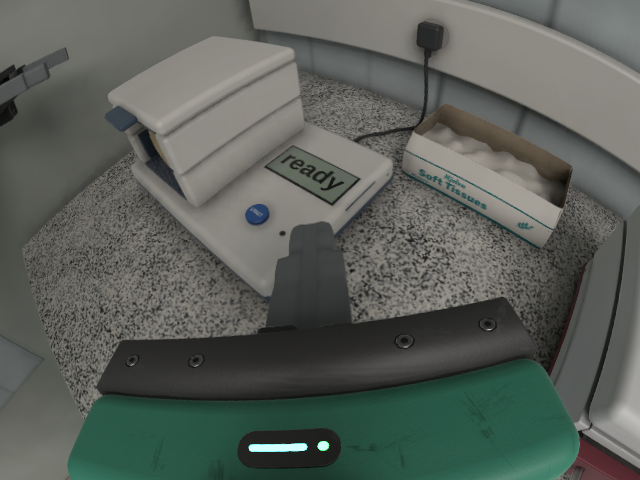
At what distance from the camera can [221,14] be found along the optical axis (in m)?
0.580

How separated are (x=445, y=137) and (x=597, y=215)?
28.8cm

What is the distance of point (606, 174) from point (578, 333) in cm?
29.9

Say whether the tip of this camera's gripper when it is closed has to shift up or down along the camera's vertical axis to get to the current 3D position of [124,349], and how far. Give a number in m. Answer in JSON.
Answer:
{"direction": "down", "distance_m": 0.032}

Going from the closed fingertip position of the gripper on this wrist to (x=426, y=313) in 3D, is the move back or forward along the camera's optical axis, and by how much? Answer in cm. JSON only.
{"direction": "back", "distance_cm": 8.9}

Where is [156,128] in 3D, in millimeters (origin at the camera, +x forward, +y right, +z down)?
(282, -162, -111)

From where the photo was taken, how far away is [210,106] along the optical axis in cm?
31.9

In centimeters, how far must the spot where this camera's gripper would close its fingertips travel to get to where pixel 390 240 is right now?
24.4

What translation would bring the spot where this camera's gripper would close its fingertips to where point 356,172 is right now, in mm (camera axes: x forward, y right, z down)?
(230, 48, -84)

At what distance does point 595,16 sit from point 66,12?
796 millimetres

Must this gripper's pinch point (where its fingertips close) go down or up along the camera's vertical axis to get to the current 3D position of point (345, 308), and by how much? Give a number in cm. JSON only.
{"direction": "down", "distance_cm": 2.2}

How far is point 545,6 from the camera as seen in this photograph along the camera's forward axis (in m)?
0.277

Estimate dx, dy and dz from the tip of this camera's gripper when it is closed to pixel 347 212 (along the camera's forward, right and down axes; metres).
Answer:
(0.209, 0.035, -0.032)

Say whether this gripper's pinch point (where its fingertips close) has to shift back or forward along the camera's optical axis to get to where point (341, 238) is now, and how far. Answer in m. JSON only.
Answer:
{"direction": "forward", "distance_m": 0.235}

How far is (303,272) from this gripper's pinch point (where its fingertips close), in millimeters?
43

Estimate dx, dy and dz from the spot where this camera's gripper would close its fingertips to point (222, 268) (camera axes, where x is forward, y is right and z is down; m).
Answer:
(0.222, -0.117, 0.035)

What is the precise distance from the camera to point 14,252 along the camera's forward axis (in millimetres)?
461

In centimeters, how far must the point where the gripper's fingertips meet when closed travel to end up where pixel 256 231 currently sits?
19.9

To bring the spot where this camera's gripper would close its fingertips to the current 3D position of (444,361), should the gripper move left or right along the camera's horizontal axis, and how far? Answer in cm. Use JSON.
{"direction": "right", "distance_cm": 2.9}

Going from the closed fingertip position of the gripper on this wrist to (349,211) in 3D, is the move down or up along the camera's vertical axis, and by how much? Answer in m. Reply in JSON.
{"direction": "up", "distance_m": 0.033}
